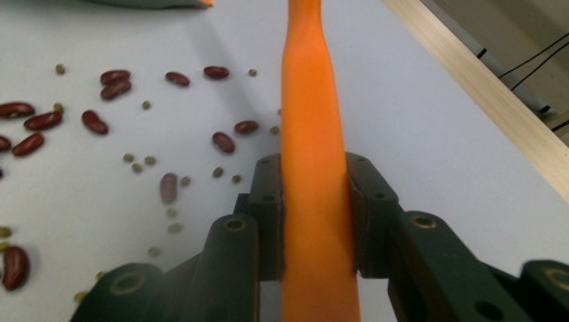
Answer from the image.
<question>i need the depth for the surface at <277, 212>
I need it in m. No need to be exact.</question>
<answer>0.08 m</answer>
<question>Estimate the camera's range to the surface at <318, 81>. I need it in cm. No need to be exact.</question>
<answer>9 cm</answer>
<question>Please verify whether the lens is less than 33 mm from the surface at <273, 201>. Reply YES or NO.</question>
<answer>NO</answer>
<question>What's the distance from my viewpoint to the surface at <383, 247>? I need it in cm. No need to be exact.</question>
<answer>8 cm</answer>
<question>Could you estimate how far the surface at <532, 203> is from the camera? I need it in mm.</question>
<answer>203 mm</answer>
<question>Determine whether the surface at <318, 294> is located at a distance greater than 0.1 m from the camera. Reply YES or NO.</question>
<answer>NO</answer>
